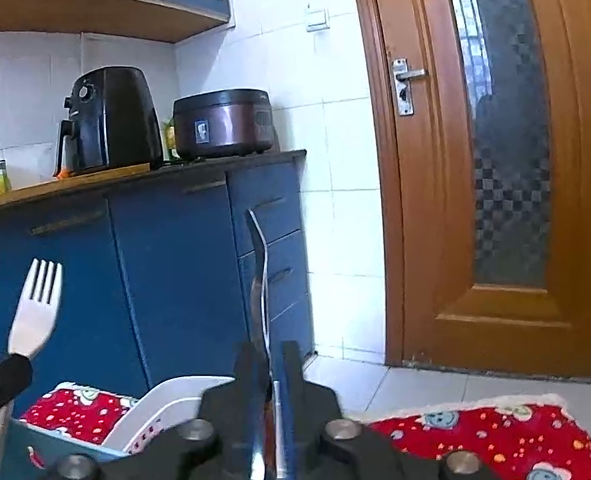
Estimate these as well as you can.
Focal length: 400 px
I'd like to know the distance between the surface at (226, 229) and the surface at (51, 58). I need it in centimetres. ~81.4 centimetres
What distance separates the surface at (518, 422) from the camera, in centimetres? ~27.3 centimetres
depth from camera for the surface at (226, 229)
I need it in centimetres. ~102.4 centimetres
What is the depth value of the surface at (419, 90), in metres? ~1.112 metres
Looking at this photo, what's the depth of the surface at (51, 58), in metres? ~0.983 metres
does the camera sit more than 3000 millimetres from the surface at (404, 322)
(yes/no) no
